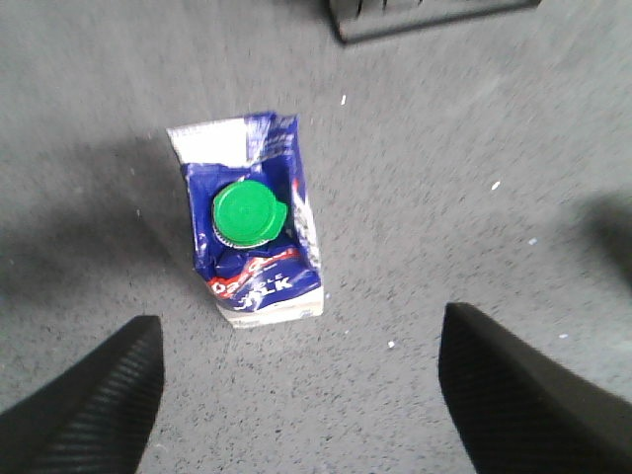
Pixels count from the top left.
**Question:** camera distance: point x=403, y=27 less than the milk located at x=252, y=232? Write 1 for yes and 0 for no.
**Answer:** 0

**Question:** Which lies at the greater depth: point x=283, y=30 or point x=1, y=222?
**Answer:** point x=283, y=30

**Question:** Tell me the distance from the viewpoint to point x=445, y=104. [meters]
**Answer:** approx. 0.488 metres

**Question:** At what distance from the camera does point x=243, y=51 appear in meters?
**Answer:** approx. 0.509 metres

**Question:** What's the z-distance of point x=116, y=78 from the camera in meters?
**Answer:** approx. 0.493 metres

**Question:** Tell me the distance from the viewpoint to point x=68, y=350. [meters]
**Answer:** approx. 0.396 metres

